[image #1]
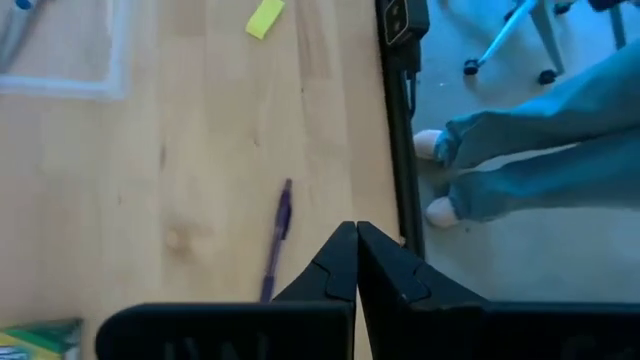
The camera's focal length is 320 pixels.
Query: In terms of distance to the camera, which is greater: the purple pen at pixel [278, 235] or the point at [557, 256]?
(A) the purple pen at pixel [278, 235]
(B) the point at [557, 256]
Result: (B)
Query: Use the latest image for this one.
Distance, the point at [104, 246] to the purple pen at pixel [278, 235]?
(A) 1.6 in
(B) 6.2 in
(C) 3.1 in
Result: (B)
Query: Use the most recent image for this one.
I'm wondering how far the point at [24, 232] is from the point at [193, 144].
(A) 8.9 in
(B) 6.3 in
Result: (B)
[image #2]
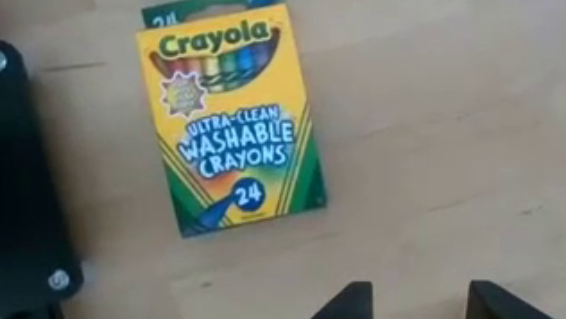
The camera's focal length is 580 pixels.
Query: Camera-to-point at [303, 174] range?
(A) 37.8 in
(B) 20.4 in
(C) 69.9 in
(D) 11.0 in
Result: (D)
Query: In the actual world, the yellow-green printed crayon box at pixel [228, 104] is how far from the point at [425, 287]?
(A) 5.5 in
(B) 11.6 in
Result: (A)
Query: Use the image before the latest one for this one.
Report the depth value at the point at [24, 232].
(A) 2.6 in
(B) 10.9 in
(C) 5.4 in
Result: (B)
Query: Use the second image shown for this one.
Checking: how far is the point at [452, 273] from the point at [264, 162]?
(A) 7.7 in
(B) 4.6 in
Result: (B)
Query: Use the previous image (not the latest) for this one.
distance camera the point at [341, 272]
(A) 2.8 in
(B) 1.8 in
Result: (A)
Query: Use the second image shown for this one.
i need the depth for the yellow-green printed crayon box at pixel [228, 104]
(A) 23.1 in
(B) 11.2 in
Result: (B)
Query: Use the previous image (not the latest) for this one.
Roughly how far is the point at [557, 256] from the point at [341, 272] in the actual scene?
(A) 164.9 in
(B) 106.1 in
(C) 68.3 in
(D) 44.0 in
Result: (C)
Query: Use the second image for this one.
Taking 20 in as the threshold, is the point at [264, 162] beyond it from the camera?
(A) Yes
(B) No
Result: (B)
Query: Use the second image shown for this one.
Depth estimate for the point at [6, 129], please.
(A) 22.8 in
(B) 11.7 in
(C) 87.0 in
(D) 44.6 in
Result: (B)
